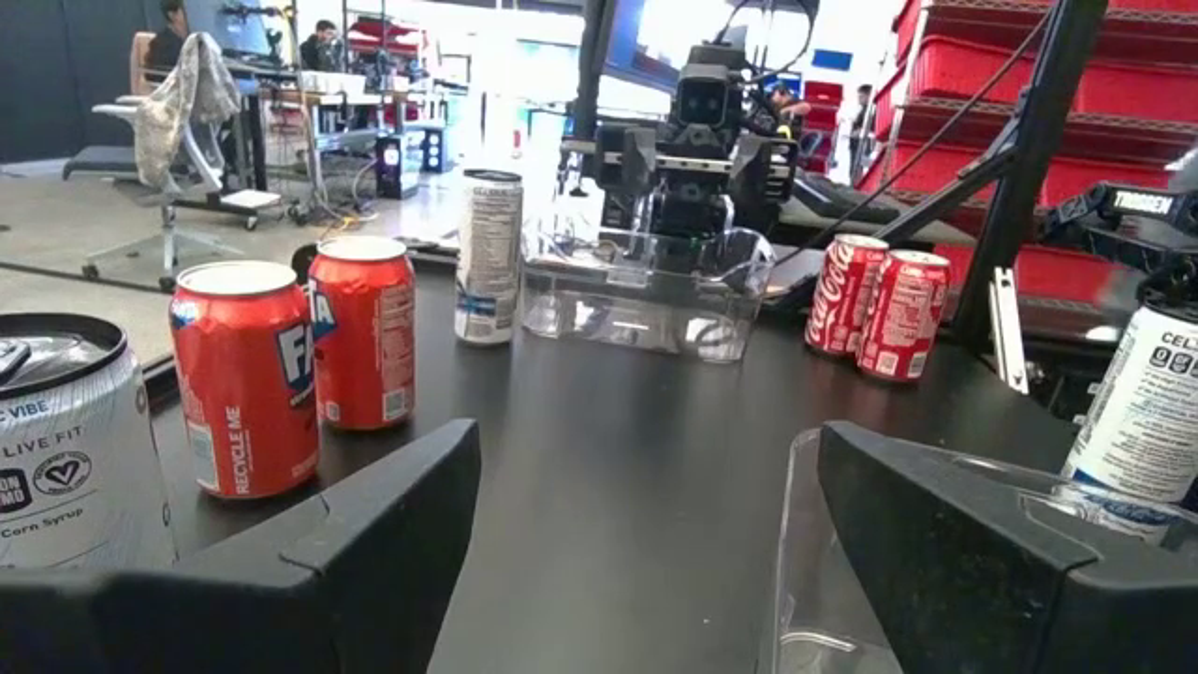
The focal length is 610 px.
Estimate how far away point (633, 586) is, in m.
0.314
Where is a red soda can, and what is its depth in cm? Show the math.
Pixel: (854, 255)
Edge pixels: (826, 353), (861, 236)
Size in pixels = sqrt((861 - 826)^2 + (353 - 236)^2) = 122 px
Actual size: about 12.8 cm
Distance from the camera = focal length * actual size / size in pixels = 610 * 12.8 / 122 = 64.0 cm
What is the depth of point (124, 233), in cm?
395.7
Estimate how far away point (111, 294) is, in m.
3.014
